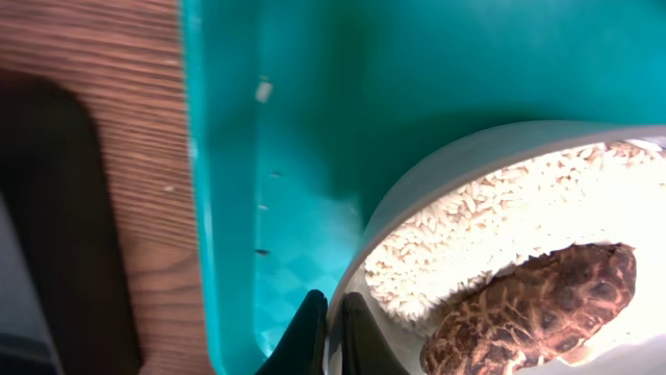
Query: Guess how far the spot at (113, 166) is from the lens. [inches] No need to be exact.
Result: 5 inches.
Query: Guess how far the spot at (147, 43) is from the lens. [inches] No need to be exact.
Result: 4 inches.
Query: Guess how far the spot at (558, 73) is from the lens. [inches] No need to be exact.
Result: 4 inches.
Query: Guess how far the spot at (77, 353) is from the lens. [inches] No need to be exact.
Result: 5 inches.
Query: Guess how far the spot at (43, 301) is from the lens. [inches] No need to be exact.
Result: 4 inches.
